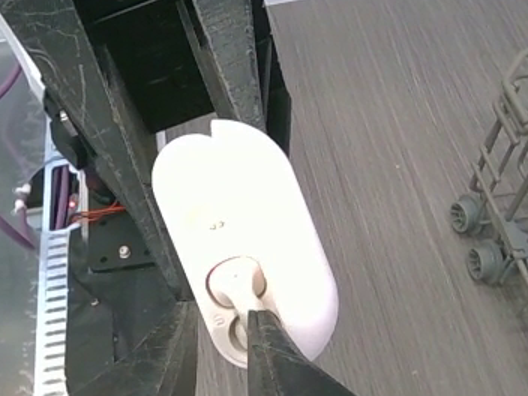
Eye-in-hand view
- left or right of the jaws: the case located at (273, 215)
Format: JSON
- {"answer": "right"}
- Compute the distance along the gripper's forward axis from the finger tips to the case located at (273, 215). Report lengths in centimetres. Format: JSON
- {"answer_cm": 1.8}
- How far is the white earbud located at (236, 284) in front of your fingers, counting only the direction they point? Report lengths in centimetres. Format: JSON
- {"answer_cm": 1.0}
